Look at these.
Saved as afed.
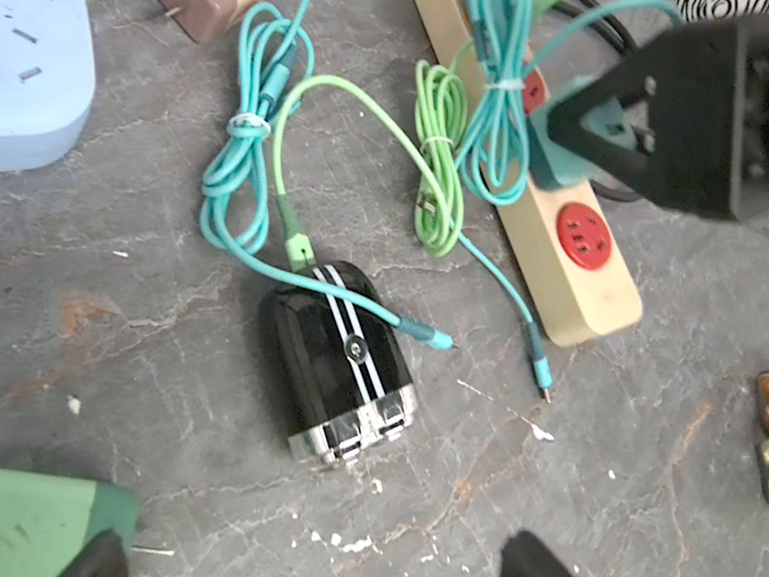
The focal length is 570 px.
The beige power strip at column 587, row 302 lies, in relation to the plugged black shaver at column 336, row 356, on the right side of it in the image.
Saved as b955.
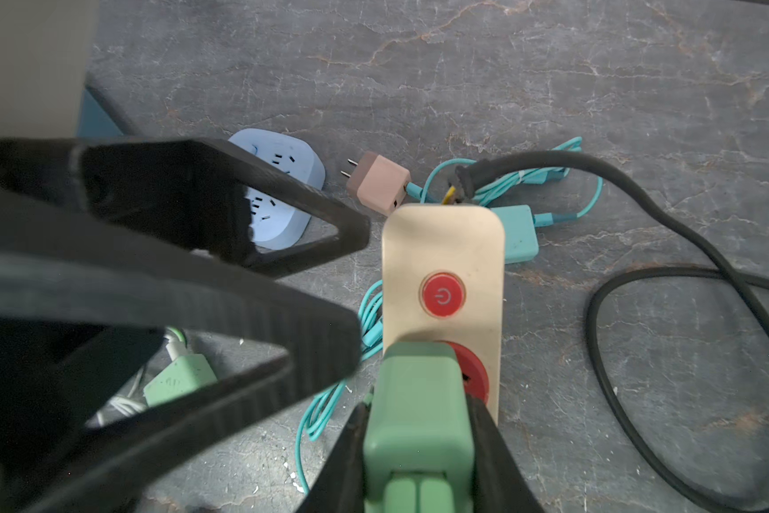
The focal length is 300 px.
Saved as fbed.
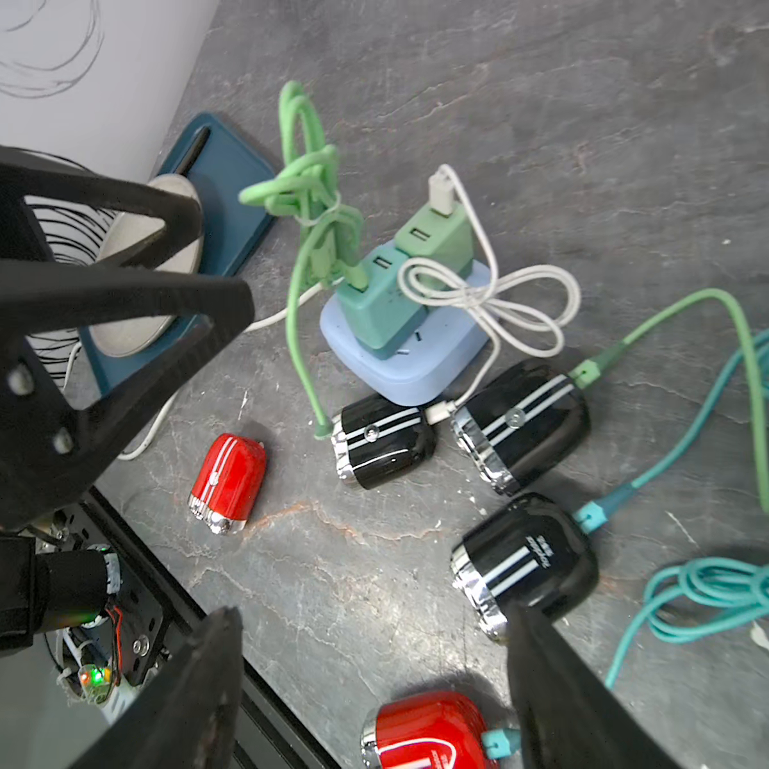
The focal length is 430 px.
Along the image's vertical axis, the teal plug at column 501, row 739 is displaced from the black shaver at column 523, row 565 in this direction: down.
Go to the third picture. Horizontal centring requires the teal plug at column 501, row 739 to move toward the left.
